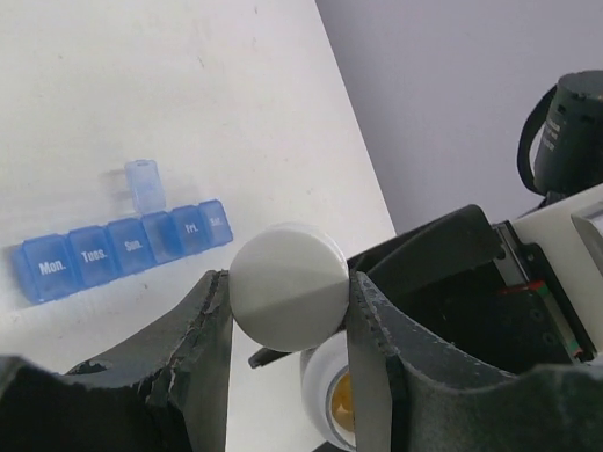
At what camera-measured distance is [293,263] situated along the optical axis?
13.9 cm

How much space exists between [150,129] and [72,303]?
0.534 feet

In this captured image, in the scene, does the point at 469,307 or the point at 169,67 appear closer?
the point at 469,307

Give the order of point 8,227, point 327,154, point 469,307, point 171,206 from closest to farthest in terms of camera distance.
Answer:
point 469,307 < point 8,227 < point 171,206 < point 327,154

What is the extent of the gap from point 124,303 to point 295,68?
390 mm

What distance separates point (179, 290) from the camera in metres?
0.366

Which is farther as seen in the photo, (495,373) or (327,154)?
(327,154)

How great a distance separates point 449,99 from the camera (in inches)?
25.68

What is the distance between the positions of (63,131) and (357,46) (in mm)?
511

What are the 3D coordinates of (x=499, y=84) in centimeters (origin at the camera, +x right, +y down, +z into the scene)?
(26.6, -19.1, 61.4)

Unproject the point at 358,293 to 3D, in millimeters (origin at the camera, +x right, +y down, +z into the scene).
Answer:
(15, 18, 120)

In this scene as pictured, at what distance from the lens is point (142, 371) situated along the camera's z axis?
0.224ft

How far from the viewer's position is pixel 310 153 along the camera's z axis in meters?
0.564

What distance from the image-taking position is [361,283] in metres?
0.129

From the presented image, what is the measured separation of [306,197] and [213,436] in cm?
44.5

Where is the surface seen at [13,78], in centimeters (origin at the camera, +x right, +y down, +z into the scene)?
(-20.0, -10.3, 30.8)

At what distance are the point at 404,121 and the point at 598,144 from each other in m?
0.504

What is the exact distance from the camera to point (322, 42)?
26.44 inches

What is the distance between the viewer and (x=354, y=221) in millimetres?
601

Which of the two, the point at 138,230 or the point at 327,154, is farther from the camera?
the point at 327,154

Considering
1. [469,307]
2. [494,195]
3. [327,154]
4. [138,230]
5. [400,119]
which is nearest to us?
[469,307]

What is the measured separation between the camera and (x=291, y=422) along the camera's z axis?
421mm

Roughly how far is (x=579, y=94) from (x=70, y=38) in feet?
1.149
